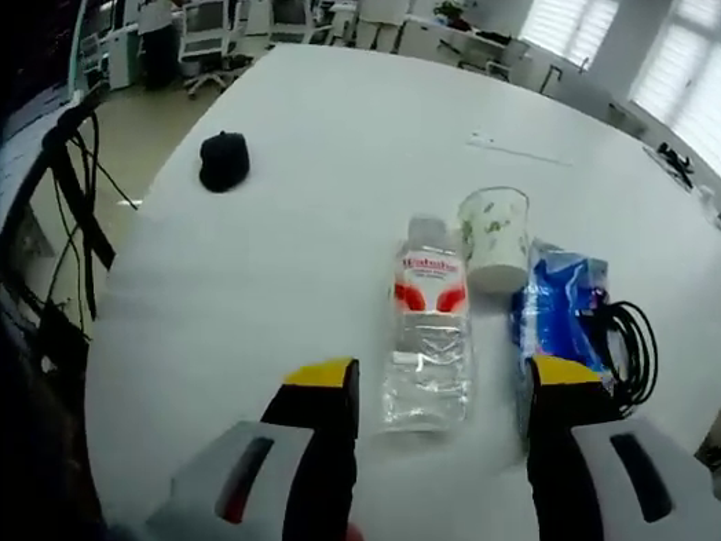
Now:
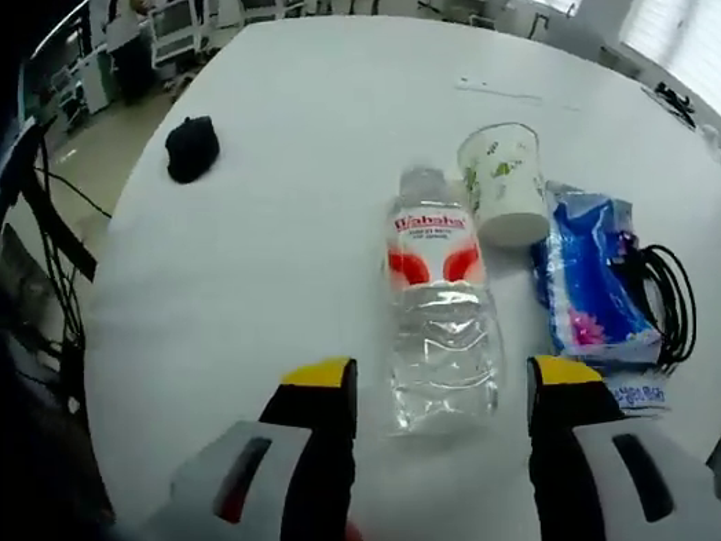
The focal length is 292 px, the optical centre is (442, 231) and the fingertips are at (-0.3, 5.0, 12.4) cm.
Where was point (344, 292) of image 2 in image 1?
[352, 309]
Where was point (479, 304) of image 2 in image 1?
[462, 333]
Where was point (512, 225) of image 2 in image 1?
[497, 275]
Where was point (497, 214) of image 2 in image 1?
[486, 264]
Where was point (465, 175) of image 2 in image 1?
[463, 227]
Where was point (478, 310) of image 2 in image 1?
[460, 337]
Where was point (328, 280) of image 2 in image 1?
[339, 297]
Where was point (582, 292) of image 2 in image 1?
[550, 336]
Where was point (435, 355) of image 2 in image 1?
[423, 369]
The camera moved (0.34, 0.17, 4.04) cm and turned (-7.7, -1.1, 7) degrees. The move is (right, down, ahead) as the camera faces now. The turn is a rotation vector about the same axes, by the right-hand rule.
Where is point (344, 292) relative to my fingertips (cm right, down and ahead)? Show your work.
Same point in image 1: (352, 309)
Lens distortion: small
With the camera's turn undone = (352, 309) rotated by (7.7, 1.1, -7) degrees = (368, 278)
Disparity in x = 368 - 344 = 24 px
Pixels from centre = 368 - 442 = -74 px
Depth = (focal length * move right - pixels from centre * move ahead) / disparity = (292 * 0.34 - (-74) * 4.04) / 24 = (99.28 - (-298.96)) / 24 = 398.24 / 24 = 16.6 cm
Right of the camera ≈ -5.9 cm
Down from the camera ≈ 3.7 cm
From the fingertips = (right, down, depth) - fingertips = (-5.9, 3.7, 16.6) - (-0.3, 5.0, 12.4) = (-5.6, -1.3, 4.2) cm
Would closing now pinch that exact spot? no
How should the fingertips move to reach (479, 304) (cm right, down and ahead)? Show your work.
Same point in image 1: (462, 333)
Lens distortion: too large to triangulate
Depth by eye ≈ 13.1 cm
Right of the camera = (x - centre x) * depth / focal length = (479 - 442) * 13.1 / 292 = 1.7 cm
Down from the camera = (y - centre y) * depth / focal length = (304 - 231) * 13.1 / 292 = 3.3 cm
From the fingertips = (right, down, depth) - fingertips = (1.7, 3.3, 13.1) - (-0.3, 5.0, 12.4) = (2.0, -1.7, 0.7) cm
Would closing now pinch that exact spot? maybe
